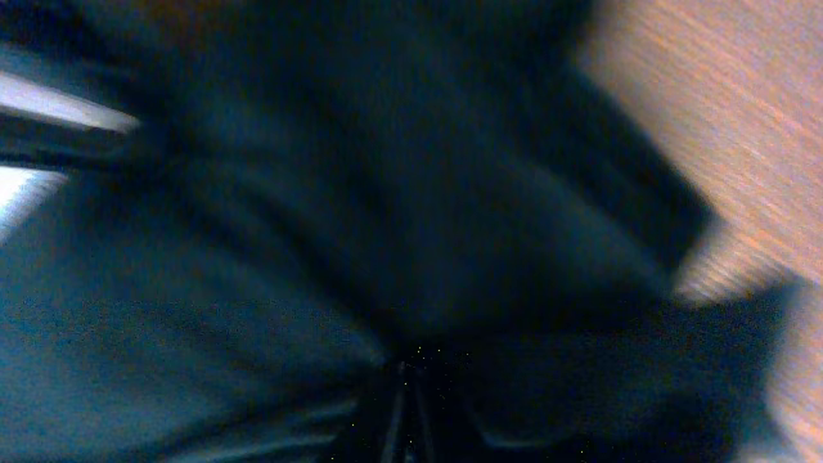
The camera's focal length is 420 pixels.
Could you tell me how far to the left or right the fabric at pixel (x=401, y=194) is from the fingers? (Unit: centimetres) Return JSON. Count right as positive.
Answer:
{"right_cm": -0.2}
find the forward offset of the fabric at pixel (x=401, y=194) from the fingertips along the gripper's axis
(Unit: centimetres) Return JSON.
Answer:
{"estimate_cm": 3.8}
Which vertical way does the arm shift, in its camera's picture, to aim straight at the fabric at pixel (x=401, y=194)? Return JSON.
Answer:
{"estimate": "up"}
